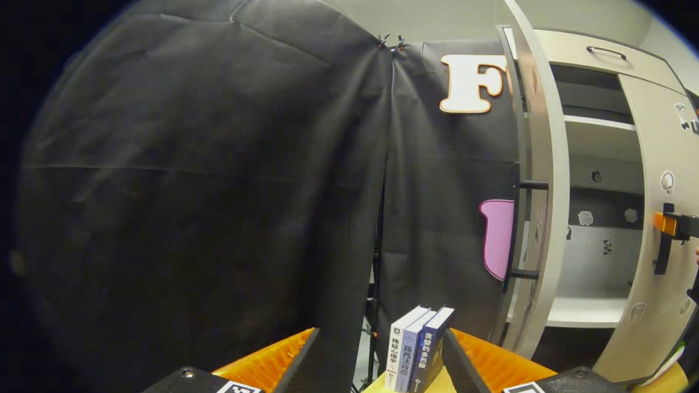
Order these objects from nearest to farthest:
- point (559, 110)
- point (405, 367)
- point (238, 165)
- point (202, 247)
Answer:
point (559, 110), point (202, 247), point (238, 165), point (405, 367)

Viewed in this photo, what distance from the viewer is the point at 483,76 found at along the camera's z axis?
2.192 ft

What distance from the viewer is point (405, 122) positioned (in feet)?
2.664

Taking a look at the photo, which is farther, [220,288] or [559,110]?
[220,288]

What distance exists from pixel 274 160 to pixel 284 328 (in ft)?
1.466

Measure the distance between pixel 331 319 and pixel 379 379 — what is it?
0.288 meters

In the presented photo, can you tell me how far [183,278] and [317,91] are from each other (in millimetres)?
527

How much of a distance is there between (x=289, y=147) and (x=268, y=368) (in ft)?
1.590

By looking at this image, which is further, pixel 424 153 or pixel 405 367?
pixel 424 153

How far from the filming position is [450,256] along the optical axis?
73.1 centimetres

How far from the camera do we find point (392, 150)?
2.635ft

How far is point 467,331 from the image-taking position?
670 millimetres

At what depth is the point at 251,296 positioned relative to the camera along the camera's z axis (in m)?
0.458

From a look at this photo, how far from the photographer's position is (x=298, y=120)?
0.525 meters

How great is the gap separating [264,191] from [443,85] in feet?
2.328

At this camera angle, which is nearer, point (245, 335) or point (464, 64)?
point (245, 335)

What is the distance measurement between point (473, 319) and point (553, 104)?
793 mm

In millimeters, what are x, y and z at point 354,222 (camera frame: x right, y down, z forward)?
(15, 84, 714)

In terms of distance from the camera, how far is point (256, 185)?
18.23 inches

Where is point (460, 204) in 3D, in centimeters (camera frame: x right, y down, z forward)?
(34.2, 2.2, 72.4)

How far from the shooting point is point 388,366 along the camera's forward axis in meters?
0.538

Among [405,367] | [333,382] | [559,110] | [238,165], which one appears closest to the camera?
[559,110]

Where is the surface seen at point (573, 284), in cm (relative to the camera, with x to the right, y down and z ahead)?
(61.3, 26.0, 44.6)
